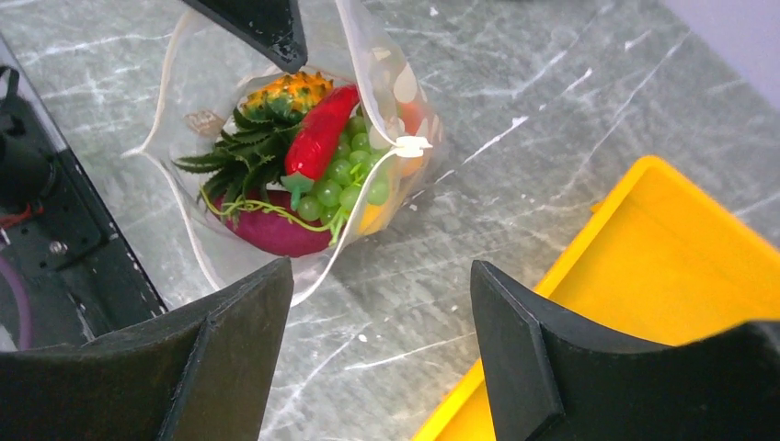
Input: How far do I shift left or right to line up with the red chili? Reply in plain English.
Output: 5.2cm left, approximately.
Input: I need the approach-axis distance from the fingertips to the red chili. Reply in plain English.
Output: 13.0cm in the pointing direction.
